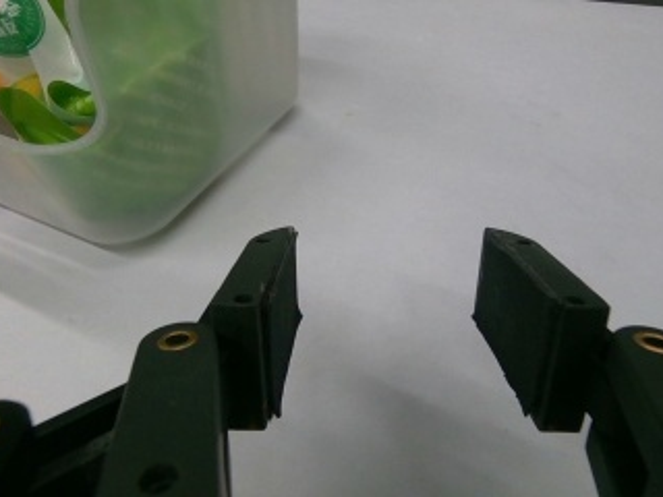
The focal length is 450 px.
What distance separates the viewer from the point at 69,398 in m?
0.129

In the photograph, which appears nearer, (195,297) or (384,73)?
(195,297)

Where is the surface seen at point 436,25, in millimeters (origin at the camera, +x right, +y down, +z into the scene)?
(72, -152, 303)

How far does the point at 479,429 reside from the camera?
118 millimetres

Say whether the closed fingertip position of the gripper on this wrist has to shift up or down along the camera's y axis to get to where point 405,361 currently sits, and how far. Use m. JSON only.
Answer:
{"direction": "down", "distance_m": 0.025}

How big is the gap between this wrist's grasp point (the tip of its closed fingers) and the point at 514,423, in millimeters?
53

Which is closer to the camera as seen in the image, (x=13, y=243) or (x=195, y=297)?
(x=195, y=297)

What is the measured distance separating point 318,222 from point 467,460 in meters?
0.099

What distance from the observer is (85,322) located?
0.152 meters

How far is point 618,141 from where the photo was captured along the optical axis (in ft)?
0.660

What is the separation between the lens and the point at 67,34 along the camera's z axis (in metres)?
0.139

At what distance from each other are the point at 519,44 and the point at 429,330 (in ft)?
0.730

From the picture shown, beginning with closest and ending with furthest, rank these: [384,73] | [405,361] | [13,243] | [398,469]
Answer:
[398,469], [405,361], [13,243], [384,73]

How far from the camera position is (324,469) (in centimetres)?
11.4

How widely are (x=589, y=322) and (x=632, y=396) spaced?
1.4cm

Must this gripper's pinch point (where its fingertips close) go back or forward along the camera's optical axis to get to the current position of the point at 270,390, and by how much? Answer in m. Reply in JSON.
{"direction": "back", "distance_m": 0.034}

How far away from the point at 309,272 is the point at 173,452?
0.111 metres

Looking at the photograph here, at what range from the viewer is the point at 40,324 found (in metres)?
0.152

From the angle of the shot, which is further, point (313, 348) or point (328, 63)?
point (328, 63)

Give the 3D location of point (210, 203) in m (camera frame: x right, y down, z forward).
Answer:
(-0.050, -0.019, 0.189)

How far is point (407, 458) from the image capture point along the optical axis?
0.115 meters

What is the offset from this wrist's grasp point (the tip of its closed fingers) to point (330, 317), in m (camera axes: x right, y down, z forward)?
(-0.013, 0.014, 0.034)

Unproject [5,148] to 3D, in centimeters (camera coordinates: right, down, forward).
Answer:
(-9.6, -3.0, 13.5)

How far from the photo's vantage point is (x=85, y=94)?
0.455ft

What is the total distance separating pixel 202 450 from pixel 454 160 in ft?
0.574

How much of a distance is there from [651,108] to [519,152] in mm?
83

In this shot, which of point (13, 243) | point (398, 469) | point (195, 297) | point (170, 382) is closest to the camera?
point (170, 382)
